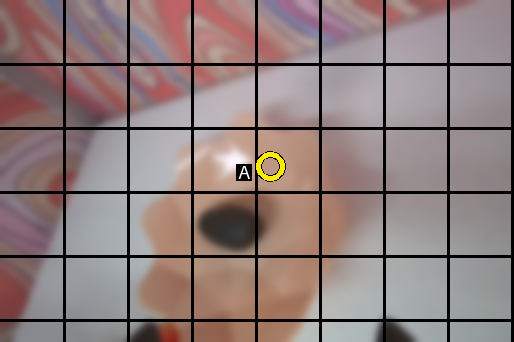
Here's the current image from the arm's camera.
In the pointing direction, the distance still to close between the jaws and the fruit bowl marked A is 235 millimetres.
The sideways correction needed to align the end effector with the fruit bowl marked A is 6 millimetres right.
